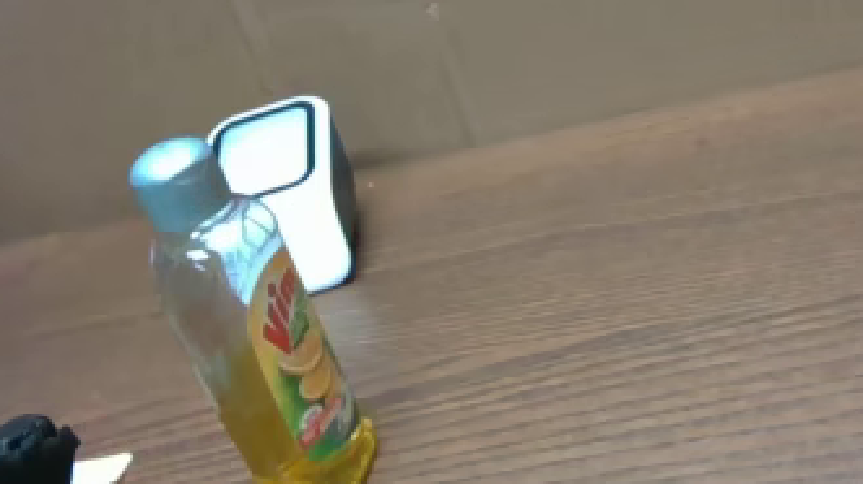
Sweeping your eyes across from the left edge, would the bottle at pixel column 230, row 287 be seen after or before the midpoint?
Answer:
before
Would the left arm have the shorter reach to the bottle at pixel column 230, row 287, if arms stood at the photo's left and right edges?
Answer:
yes
